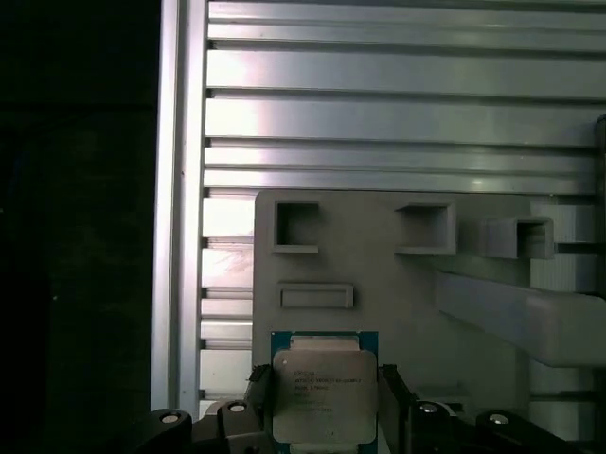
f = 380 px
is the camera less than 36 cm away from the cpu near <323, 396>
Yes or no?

yes

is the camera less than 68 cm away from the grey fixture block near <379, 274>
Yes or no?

yes

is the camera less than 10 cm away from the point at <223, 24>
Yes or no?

no

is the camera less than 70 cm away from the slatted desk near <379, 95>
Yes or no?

yes

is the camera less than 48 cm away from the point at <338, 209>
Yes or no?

yes

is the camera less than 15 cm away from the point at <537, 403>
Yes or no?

no

